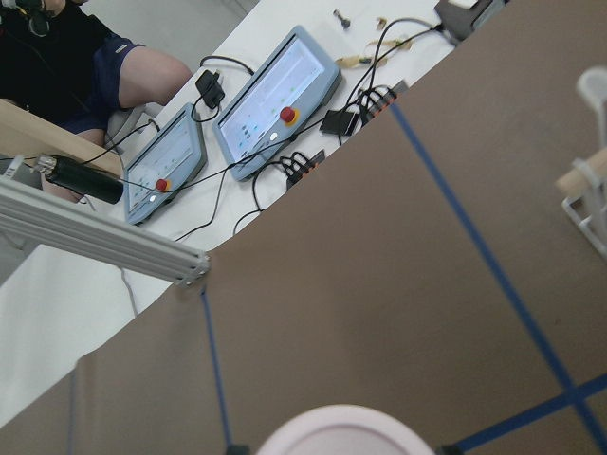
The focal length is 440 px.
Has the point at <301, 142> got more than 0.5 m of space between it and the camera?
yes

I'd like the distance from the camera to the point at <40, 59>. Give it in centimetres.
133.7

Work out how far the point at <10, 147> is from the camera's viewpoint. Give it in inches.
45.0

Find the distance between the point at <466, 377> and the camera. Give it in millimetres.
421

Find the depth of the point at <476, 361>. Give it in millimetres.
420

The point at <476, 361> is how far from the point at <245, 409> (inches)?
12.3

